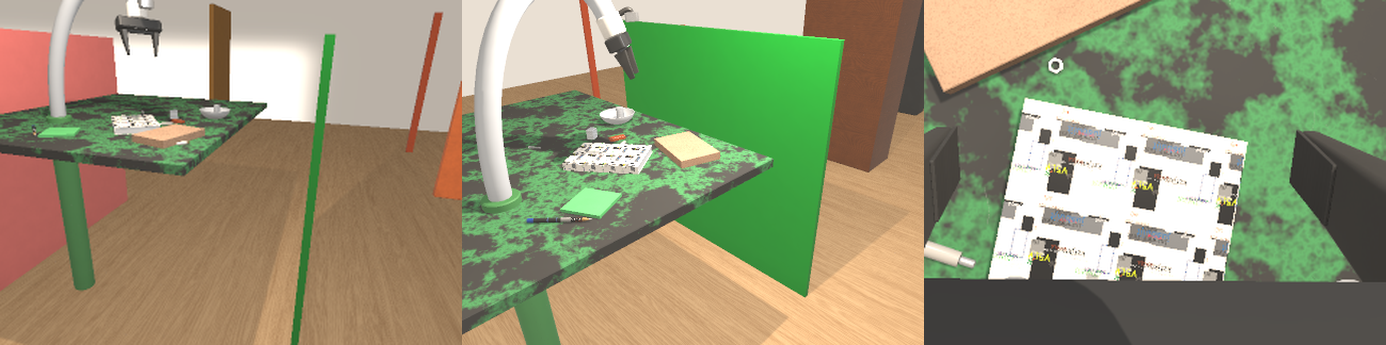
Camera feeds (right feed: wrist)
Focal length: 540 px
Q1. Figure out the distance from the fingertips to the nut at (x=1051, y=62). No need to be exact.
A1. It's 25 cm.

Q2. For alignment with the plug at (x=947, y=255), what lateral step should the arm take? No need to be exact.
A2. It's 10 cm left.

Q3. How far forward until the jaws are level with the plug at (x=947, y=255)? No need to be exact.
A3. 19 cm ahead.

